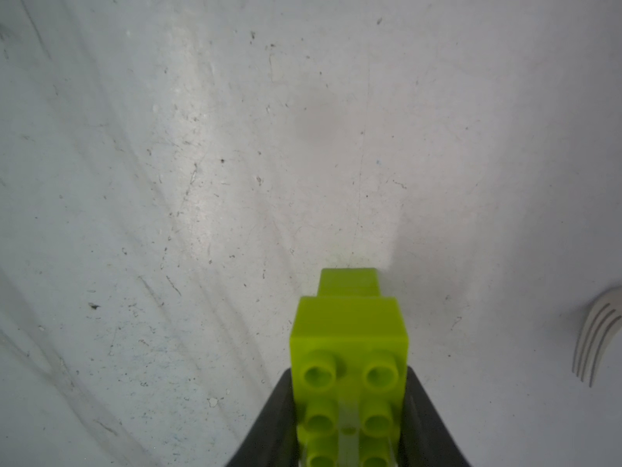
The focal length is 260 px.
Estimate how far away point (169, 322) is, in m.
0.163
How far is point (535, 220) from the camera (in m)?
0.139
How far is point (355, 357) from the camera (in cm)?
7.6
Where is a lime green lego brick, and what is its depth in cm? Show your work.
Pixel: (348, 337)
Edges: (292, 368), (406, 368)
Span in pixels = 406 − 292 = 114 px
Actual span ≈ 3.4 cm
Distance from the camera = focal length × actual span ÷ span in pixels = 260 × 3.4 ÷ 114 = 7.8 cm
